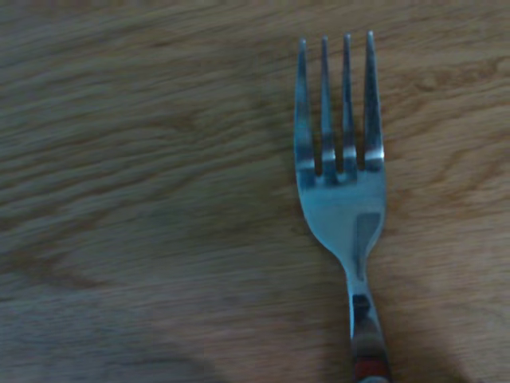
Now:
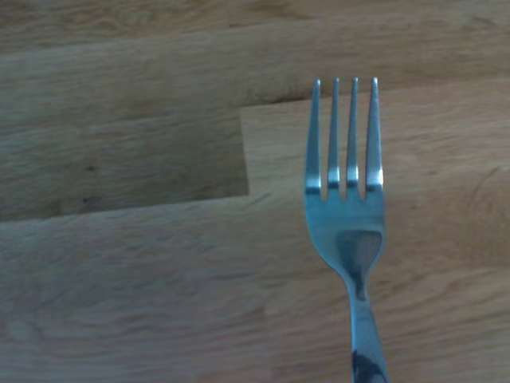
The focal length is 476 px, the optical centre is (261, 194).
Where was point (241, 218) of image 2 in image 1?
out of view
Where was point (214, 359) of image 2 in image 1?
out of view
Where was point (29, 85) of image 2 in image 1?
out of view
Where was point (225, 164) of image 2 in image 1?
out of view
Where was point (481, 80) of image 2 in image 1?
out of view
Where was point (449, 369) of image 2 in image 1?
out of view
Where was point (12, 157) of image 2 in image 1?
out of view
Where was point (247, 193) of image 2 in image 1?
out of view
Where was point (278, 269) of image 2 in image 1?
out of view
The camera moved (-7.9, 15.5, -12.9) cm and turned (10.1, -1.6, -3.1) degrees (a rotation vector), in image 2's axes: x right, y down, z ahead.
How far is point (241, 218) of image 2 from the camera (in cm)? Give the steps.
In image 1: out of view, so can't triangulate
Estimated depth ≈ 24.3 cm
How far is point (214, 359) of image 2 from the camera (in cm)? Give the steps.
In image 1: out of view, so can't triangulate
Estimated depth ≈ 22.5 cm
